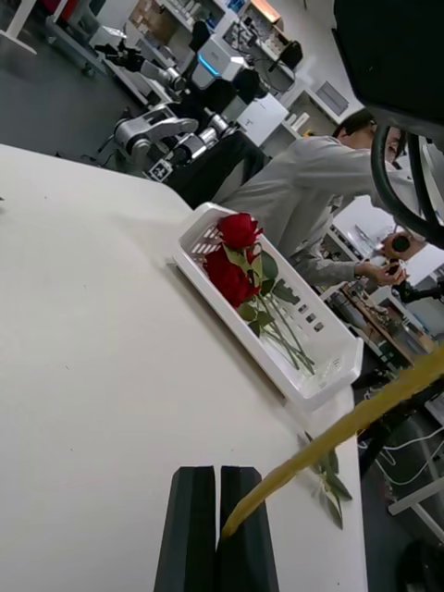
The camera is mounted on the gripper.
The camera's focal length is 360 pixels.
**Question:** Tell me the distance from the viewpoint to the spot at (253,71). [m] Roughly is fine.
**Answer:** about 1.84 metres

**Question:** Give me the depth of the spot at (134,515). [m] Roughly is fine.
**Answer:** about 0.27 metres

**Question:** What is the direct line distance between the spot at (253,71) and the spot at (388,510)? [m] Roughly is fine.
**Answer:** about 2.73 metres

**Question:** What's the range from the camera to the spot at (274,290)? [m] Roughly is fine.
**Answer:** about 0.79 metres

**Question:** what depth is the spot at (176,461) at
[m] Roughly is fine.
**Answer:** about 0.33 metres

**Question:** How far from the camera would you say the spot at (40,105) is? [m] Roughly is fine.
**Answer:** about 2.93 metres

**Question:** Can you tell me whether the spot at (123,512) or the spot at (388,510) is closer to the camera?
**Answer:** the spot at (123,512)

